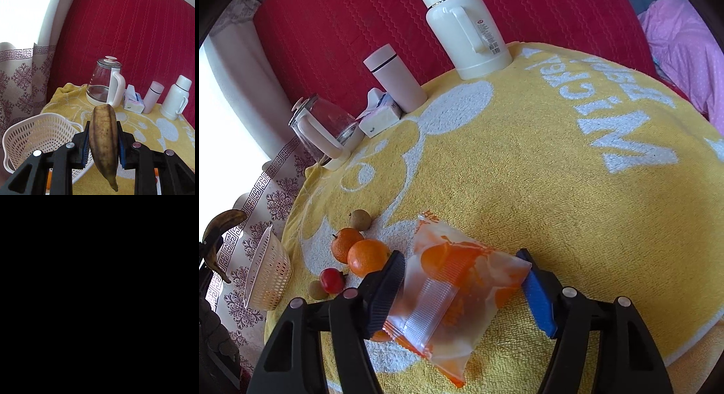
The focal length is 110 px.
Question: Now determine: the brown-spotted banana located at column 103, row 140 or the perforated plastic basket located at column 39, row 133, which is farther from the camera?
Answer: The perforated plastic basket is deeper.

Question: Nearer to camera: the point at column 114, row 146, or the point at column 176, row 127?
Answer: The point at column 114, row 146 is in front.

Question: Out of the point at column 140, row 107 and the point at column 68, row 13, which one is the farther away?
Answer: The more distant is the point at column 68, row 13.

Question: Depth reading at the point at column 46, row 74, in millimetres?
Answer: Approximately 715 mm.

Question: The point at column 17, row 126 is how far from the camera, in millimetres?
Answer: Maybe 188 mm.

